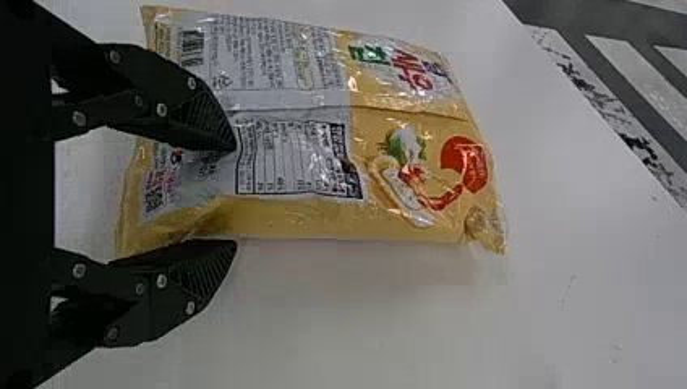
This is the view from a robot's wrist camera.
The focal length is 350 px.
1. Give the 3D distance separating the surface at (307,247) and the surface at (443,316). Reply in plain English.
Straight-line distance, the surface at (307,247) to the surface at (443,316): 9.7 cm.
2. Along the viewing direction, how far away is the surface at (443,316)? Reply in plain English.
Along the camera's viewing axis, the surface at (443,316) is 22.3 cm out.
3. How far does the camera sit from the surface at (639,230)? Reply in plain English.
From the lens, the surface at (639,230) is about 33.1 cm away.
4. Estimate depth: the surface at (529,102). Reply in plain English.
Looking through the camera, the surface at (529,102) is about 40.3 cm away.
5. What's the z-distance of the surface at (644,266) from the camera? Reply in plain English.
In camera coordinates, the surface at (644,266) has a depth of 30.4 cm.
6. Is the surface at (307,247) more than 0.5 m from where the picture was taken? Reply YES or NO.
NO
